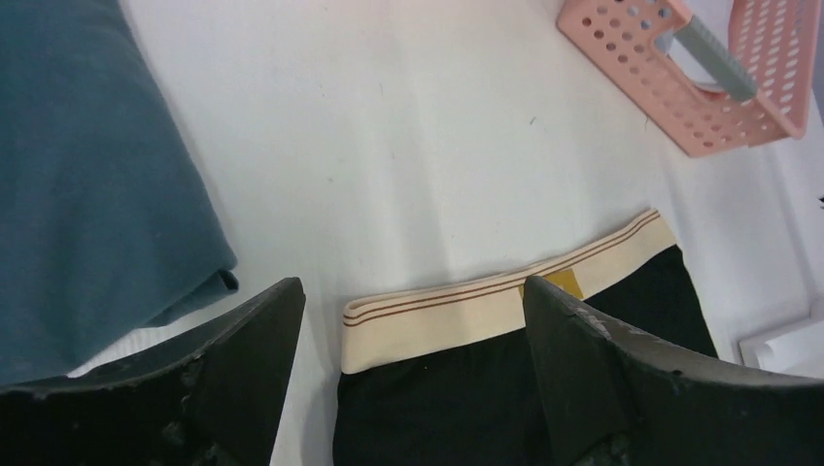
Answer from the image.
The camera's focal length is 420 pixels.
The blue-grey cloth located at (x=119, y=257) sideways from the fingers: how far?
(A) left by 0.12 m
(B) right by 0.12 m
A
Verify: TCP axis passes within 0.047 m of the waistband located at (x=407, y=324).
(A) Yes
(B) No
B
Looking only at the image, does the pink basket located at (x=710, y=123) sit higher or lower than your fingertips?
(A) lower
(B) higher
B
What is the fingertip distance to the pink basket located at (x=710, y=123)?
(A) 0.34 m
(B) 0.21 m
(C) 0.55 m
A
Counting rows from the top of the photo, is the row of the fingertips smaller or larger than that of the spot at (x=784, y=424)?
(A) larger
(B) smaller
B
